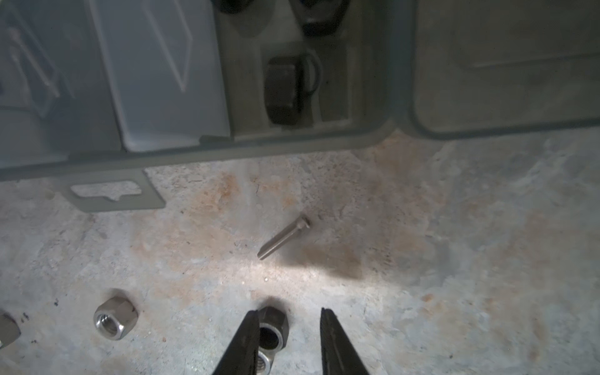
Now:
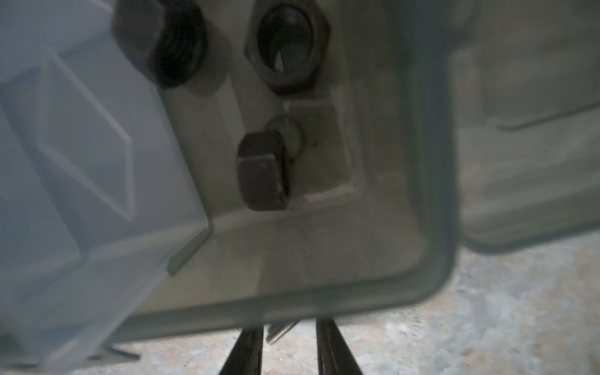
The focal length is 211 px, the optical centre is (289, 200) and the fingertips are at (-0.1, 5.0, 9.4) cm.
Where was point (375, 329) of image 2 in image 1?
[350, 262]
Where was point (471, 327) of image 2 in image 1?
[433, 273]
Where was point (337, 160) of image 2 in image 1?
[342, 98]
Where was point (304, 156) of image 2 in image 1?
[317, 91]
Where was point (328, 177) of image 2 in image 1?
[332, 110]
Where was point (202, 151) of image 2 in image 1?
[238, 75]
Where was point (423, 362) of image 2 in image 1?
[387, 301]
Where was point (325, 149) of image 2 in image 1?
[334, 88]
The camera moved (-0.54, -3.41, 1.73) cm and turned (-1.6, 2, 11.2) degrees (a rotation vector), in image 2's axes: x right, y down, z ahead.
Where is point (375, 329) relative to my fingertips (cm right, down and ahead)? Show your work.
Match in image 1: (350, 262)
Lens distortion: small
With the camera's turn undone = (350, 262) rotated by (1.6, -2, -11.2) degrees = (352, 243)
Shift in y = 243 - 329 = -86 px
Pixels from centre = 243 - 200 = 43 px
Depth = (focal length * move down - pixels from centre * move ahead) / shift = (211 * (-3.41) - 43 * 1.73) / (-86) = (-719.51 - 74.39) / (-86) = -793.9 / (-86) = 9.2 cm
Right of the camera ≈ 3.8 cm
Down from the camera ≈ 5.2 cm
Offset = (right, down, depth) - fingertips = (3.8, 5.2, 9.2) - (-0.1, 5.0, 9.4) = (3.9, 0.2, -0.2) cm
Between the fingers? maybe
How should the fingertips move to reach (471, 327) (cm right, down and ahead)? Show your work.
Match in image 1: (433, 273)
Lens distortion: small
With the camera's turn undone = (433, 273) rotated by (1.6, -2, -11.2) degrees = (432, 237)
Shift in y = 237 - 327 = -90 px
Pixels from centre = 237 - 200 = 37 px
Depth = (focal length * move down - pixels from centre * move ahead) / shift = (211 * (-3.41) - 37 * 1.73) / (-90) = (-719.51 - 64.01) / (-90) = -783.52 / (-90) = 8.7 cm
Right of the camera ≈ 7.6 cm
Down from the camera ≈ 4.9 cm
Offset = (right, down, depth) - fingertips = (7.6, 4.9, 8.7) - (-0.1, 5.0, 9.4) = (7.7, -0.1, -0.7) cm
Between the fingers? no
